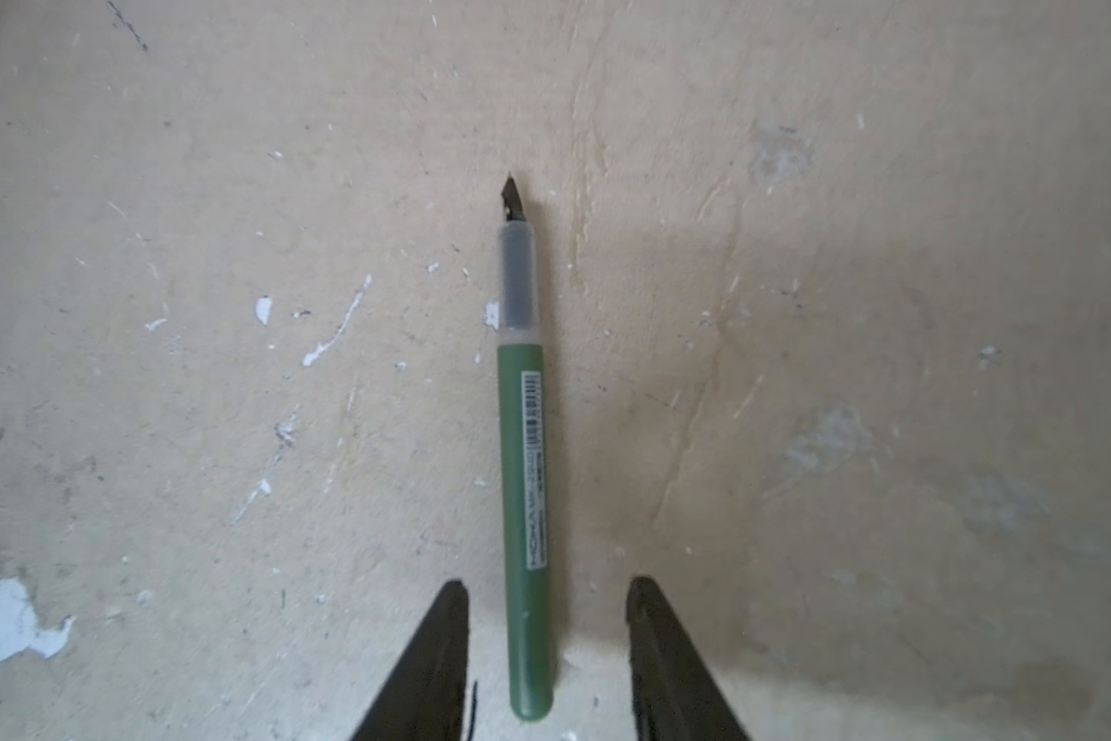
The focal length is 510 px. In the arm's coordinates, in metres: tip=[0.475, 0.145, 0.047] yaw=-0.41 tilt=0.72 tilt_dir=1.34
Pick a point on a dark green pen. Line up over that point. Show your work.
Dark green pen: pixel (524, 498)
Going straight down, the gripper lands at: (564, 575)
Gap right in the picture: about -0.009 m
Gap up in the picture: about 0.018 m
Picture right, in the arm's axes = (cos(yaw), sin(yaw)) = (cos(-0.41), sin(-0.41)) = (0.917, -0.399)
Picture up, in the arm's axes = (-sin(yaw), cos(yaw)) = (0.399, 0.917)
Move = gap right * picture right + gap up * picture up = -0.009 * (0.917, -0.399) + 0.018 * (0.399, 0.917) = (-0.001, 0.020) m
Target = tip + move = (0.475, 0.145) + (-0.001, 0.020) = (0.474, 0.165) m
Length of the move = sqrt((-0.001)^2 + 0.020^2) = 0.02002 m
Already lined up (within 0.02 m)? 0.02002 >= 0.02, so no
